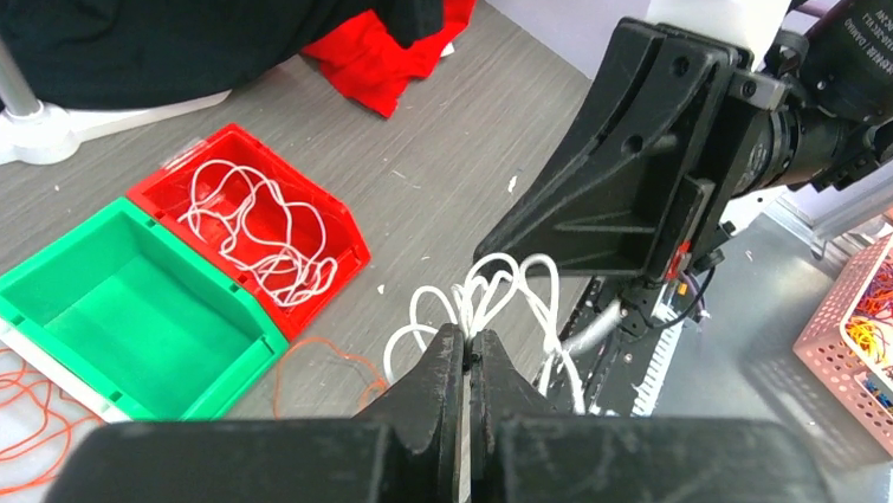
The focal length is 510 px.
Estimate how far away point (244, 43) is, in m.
0.540
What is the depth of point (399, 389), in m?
0.094
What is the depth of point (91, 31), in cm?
51.7
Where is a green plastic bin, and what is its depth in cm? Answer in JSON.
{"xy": [149, 324], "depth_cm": 45.6}
